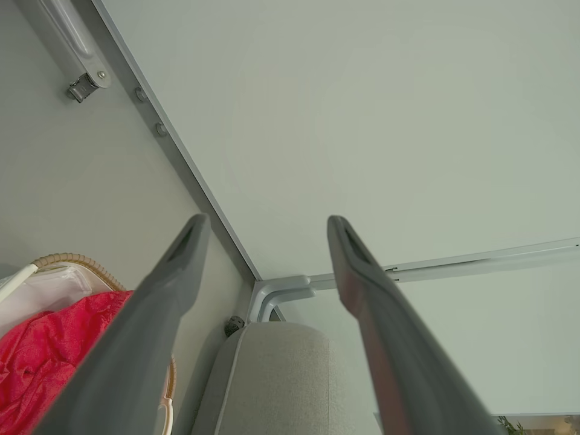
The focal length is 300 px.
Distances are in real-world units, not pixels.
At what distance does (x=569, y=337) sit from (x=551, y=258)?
1.290 feet

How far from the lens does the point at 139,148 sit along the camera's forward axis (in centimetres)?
65.9

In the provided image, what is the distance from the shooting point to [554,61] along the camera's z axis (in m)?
0.51

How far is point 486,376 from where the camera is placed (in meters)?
1.16

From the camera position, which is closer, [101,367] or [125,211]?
[101,367]

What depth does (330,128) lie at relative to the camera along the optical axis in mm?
638

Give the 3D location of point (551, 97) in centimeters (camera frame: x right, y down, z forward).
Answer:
(46.8, -21.5, 54.5)

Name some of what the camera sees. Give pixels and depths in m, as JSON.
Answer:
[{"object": "seat", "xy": [278, 381], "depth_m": 0.612}, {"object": "clothing", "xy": [30, 362], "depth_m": 0.302}, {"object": "basket", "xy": [71, 260], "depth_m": 0.325}]

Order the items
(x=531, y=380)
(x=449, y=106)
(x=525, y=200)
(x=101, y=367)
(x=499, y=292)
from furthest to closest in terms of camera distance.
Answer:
(x=531, y=380), (x=499, y=292), (x=525, y=200), (x=449, y=106), (x=101, y=367)

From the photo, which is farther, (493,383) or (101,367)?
(493,383)

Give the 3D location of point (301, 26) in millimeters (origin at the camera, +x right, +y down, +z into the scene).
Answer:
(21, -346, 521)

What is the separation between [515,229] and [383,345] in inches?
33.56

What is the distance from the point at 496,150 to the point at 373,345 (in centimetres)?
69.8

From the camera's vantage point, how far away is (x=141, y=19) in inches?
20.92

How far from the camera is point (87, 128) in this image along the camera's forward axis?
533 millimetres

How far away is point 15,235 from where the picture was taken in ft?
1.27

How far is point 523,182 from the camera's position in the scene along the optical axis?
2.165 feet

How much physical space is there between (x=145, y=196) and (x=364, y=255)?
0.67 meters
